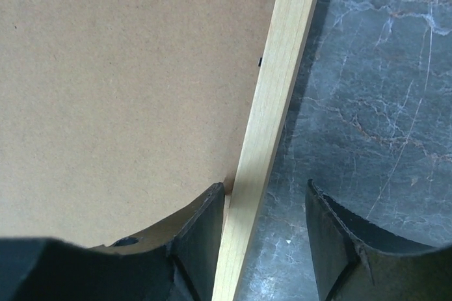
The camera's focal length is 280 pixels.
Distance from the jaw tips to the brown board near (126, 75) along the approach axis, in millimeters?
47 millimeters
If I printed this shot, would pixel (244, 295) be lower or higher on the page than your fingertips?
lower
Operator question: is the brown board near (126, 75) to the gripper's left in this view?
yes
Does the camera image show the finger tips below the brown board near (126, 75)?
yes
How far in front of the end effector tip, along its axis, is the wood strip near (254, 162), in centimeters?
0.7 centimeters
